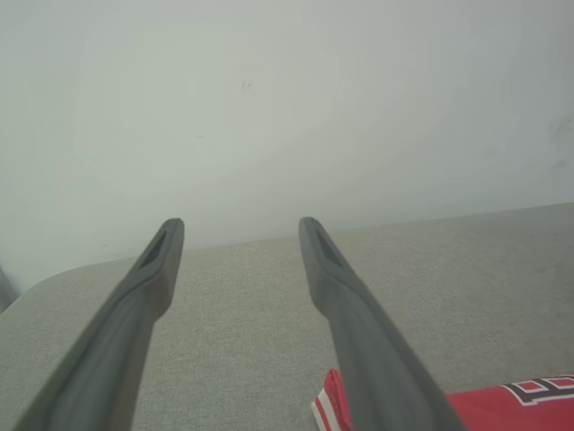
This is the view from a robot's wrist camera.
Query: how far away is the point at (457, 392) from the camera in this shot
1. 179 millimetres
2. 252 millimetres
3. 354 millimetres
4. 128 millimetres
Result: 2. 252 millimetres
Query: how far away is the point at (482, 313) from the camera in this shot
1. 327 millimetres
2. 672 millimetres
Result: 1. 327 millimetres
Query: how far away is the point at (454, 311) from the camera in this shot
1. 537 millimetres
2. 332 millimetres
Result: 2. 332 millimetres
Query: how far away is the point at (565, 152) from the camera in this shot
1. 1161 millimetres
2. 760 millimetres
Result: 2. 760 millimetres
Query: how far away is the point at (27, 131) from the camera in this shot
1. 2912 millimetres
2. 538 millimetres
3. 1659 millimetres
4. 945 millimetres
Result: 2. 538 millimetres
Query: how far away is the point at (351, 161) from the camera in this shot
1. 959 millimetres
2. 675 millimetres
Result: 2. 675 millimetres
